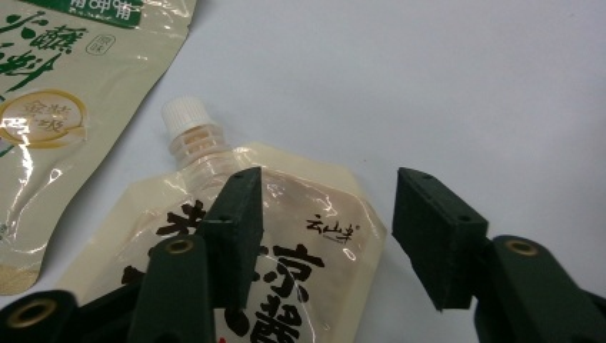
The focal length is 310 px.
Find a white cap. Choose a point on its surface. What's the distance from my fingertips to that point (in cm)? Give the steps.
Where the fingertips would meet: at (327, 189), depth ≈ 11.2 cm
White cap: at (183, 112), depth ≈ 14.3 cm
Ahead = object depth - fingertip depth = 14.3 - 11.2 = 3.1 cm
Right of the fingertips ≈ -6.3 cm
Down from the fingertips ≈ -3.4 cm
Distance = sqrt(ahead^2 + right^2 + down^2) = sqrt(3.1^2 + (-6.3)^2 + (-3.4)^2) = 7.8 cm
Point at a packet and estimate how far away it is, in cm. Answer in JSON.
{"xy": [85, 60], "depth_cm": 14.5}
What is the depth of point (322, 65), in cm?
16.6
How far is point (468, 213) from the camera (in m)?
0.071
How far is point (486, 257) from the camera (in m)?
0.067
